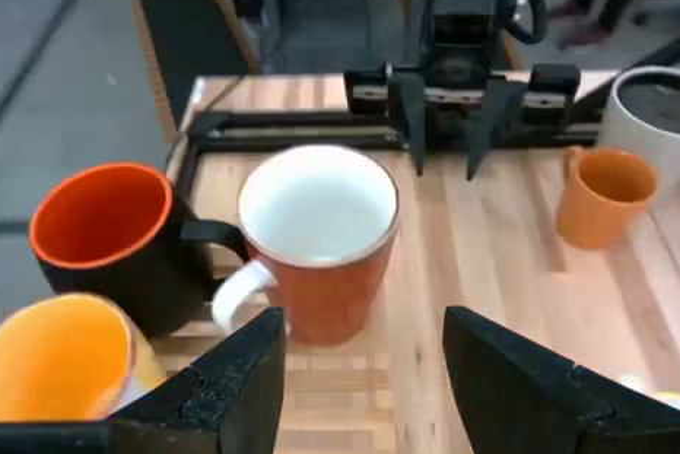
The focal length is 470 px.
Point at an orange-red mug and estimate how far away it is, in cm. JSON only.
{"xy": [612, 181], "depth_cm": 57.7}
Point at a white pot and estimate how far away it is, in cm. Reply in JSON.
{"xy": [676, 152], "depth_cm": 55.4}
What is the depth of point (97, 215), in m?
0.318
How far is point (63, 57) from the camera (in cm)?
216.8
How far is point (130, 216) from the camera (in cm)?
32.8
